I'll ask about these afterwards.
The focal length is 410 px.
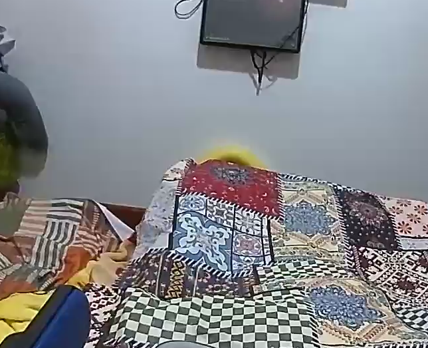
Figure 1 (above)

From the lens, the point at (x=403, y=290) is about 0.728 metres away.
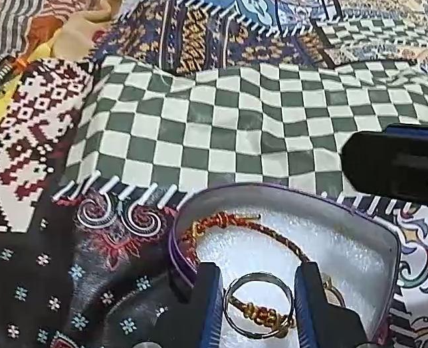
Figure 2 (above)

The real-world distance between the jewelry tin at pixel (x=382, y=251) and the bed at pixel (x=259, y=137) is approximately 0.097 metres.
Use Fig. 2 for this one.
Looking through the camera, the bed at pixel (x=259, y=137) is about 0.231 metres away.
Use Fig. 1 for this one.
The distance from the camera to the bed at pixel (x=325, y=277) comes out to 0.673 metres.
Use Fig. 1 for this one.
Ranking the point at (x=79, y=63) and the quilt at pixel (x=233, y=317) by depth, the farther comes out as the point at (x=79, y=63).
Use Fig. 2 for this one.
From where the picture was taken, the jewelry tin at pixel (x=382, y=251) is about 0.167 metres away.
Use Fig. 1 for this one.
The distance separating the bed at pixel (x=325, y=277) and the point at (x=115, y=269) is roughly 0.392 metres.
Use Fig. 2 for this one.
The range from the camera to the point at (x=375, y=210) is 0.203 metres.
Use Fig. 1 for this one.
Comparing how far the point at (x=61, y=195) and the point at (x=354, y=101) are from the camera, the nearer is the point at (x=354, y=101).
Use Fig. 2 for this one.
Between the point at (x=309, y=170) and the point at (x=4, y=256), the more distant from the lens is the point at (x=309, y=170).
